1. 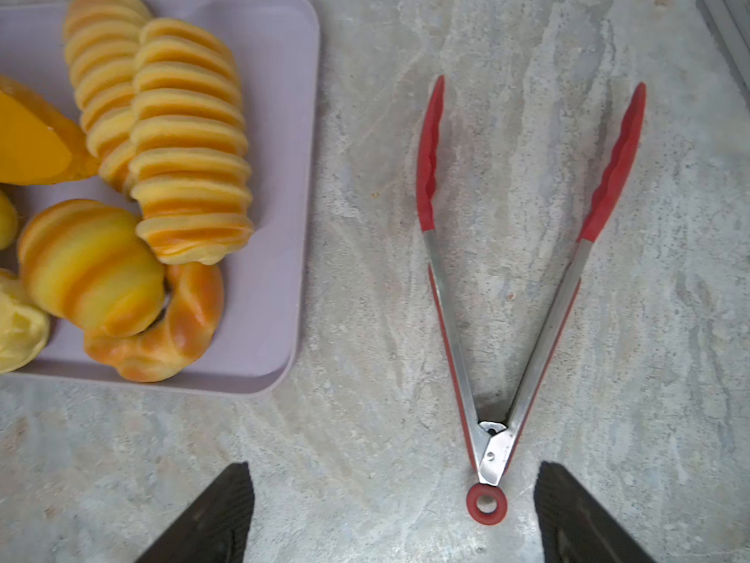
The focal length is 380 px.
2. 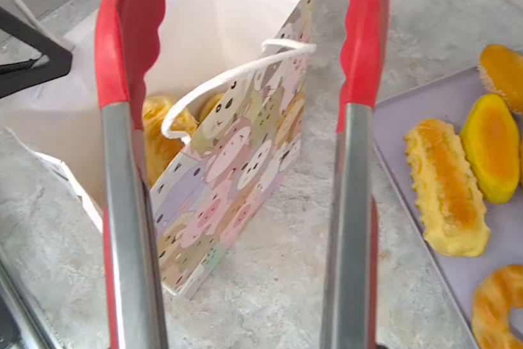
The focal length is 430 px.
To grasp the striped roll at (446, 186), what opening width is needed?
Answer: Somewhere near 66 mm.
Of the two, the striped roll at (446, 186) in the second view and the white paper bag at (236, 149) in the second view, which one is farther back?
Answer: The farther one is the striped roll.
